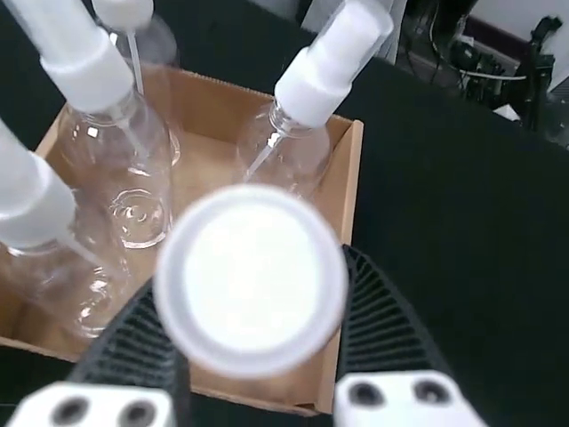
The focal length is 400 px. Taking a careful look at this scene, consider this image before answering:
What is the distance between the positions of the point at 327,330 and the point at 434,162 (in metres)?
0.24

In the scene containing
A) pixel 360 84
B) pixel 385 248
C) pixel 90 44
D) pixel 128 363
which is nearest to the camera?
pixel 128 363

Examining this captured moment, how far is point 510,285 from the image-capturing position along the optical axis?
0.27 metres

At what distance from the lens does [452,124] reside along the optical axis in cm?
32.0

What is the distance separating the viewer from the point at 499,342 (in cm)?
24.4

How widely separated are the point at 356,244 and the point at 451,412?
185 mm

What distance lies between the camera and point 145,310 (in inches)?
3.95

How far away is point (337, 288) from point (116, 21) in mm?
137

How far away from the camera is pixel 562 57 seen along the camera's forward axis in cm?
123.1

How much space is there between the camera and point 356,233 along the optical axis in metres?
0.26

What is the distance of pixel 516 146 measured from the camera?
1.062 feet

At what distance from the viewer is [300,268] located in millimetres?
100

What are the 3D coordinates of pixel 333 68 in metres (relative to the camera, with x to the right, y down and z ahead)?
(0.018, -0.046, 0.131)

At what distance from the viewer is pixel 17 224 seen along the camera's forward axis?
0.11 meters

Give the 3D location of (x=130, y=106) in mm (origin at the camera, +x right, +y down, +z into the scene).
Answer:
(-53, -37, 145)

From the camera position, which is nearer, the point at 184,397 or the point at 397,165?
the point at 184,397

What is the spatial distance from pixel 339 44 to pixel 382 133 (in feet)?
0.62

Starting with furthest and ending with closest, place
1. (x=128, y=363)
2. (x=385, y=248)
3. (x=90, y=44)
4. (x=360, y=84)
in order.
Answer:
(x=360, y=84)
(x=385, y=248)
(x=90, y=44)
(x=128, y=363)

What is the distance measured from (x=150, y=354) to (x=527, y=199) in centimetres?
30.3

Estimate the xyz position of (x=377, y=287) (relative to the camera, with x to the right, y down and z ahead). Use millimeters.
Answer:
(26, 21, 108)

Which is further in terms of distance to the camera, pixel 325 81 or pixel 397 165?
pixel 397 165

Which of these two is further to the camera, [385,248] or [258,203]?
[385,248]

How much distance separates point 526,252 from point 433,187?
3.00 inches
